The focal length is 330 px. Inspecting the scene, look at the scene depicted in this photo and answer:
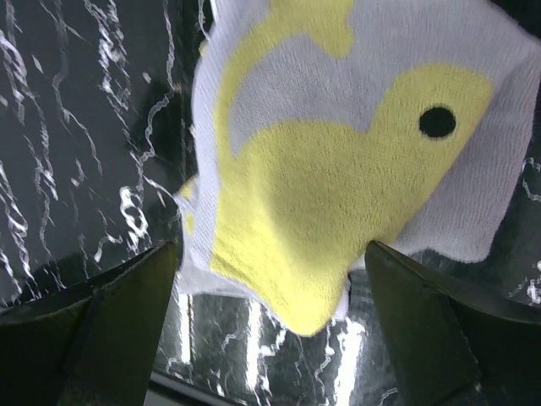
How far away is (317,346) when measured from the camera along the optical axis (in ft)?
0.851

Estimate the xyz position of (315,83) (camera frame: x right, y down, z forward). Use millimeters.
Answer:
(19, -56, 151)

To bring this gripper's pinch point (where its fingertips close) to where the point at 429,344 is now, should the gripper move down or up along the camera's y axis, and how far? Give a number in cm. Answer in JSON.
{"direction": "down", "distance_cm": 1.8}

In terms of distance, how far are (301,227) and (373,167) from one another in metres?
0.044

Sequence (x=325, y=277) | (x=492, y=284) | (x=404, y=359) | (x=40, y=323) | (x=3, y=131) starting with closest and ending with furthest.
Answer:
(x=40, y=323) → (x=404, y=359) → (x=325, y=277) → (x=492, y=284) → (x=3, y=131)

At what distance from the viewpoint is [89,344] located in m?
0.080

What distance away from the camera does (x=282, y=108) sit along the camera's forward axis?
0.155 metres

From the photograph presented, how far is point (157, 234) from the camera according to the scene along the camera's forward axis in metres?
0.275

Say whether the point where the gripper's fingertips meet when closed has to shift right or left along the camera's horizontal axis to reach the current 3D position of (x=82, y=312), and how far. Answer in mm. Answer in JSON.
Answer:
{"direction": "left", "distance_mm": 43}

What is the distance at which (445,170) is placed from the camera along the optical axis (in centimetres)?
13.9

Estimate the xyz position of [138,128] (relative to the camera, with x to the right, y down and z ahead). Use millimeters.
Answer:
(-100, -57, 243)

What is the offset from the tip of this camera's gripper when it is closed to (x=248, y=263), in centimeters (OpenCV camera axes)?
(-1.5, 1.8, 6.8)

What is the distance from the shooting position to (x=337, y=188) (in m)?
0.150

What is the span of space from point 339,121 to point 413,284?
81mm

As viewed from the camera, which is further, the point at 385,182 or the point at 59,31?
the point at 59,31

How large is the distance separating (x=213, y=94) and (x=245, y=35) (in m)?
0.032

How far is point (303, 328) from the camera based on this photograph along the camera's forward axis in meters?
0.202

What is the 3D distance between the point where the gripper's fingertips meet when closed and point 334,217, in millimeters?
33

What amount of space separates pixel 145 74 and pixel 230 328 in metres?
0.211

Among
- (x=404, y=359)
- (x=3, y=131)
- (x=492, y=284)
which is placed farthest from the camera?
(x=3, y=131)

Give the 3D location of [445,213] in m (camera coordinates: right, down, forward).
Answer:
(0.078, 0.003, 0.150)

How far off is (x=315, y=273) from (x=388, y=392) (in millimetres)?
149

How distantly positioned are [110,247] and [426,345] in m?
0.285

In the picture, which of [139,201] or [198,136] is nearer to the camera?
[198,136]

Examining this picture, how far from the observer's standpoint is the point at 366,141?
0.146 metres

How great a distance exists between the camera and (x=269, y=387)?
29.7cm
